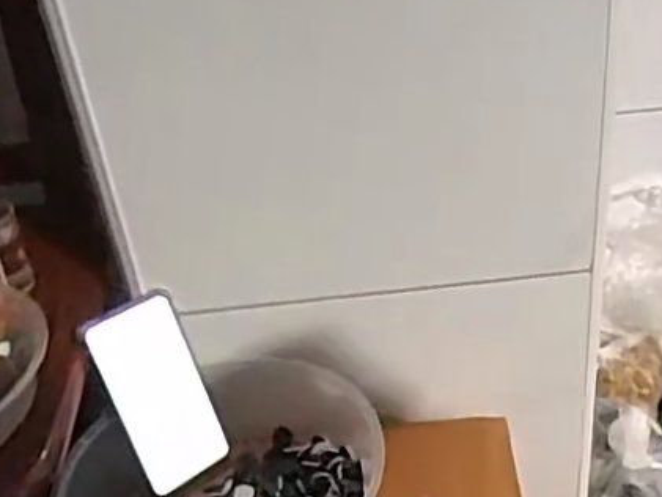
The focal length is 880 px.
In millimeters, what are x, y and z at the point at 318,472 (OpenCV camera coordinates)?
(-9, 183, 727)

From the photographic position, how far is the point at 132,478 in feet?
2.39

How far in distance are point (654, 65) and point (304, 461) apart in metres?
0.59

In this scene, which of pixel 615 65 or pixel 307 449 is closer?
pixel 307 449

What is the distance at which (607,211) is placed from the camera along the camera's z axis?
102.4 cm

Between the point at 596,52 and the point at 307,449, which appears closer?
the point at 307,449

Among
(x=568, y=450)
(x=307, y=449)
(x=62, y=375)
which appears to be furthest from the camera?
(x=568, y=450)

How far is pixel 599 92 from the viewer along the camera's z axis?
94.3cm

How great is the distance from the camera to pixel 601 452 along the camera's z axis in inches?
38.74

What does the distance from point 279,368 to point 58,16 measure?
32.6cm

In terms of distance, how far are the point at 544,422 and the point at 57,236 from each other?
51.2 cm

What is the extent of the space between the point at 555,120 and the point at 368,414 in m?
0.43

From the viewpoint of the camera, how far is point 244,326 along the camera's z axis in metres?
0.77

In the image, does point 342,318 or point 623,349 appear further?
point 623,349

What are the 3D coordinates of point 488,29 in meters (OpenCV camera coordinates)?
(0.157, -0.220, 0.862)

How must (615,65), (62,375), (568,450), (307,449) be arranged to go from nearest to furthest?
1. (62,375)
2. (307,449)
3. (568,450)
4. (615,65)

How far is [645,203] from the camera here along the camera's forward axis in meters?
1.01

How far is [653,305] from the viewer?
38.58 inches

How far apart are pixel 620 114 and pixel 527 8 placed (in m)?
0.21

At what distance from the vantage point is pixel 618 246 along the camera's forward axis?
104.7 cm

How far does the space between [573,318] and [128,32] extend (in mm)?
436

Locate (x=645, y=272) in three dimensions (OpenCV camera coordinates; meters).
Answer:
(0.397, 0.031, 1.063)

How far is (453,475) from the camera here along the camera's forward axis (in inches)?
29.39
